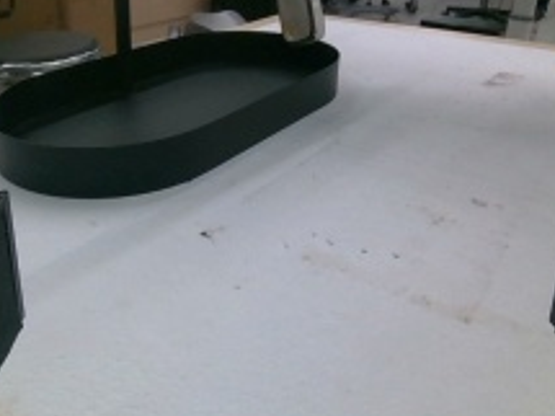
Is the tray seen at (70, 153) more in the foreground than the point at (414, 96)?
yep
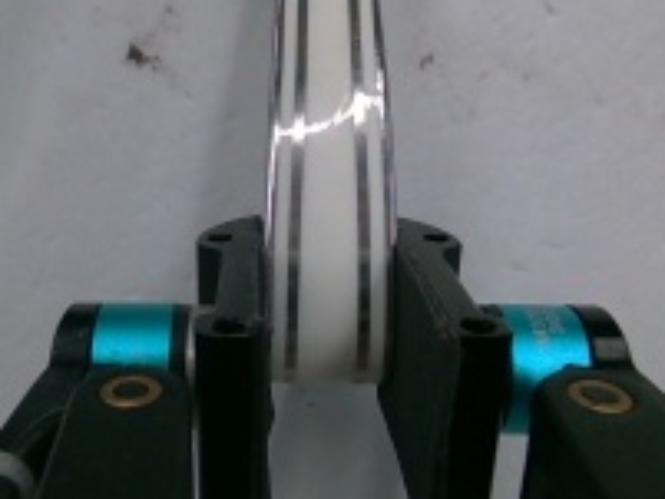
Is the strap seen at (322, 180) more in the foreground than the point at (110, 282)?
yep
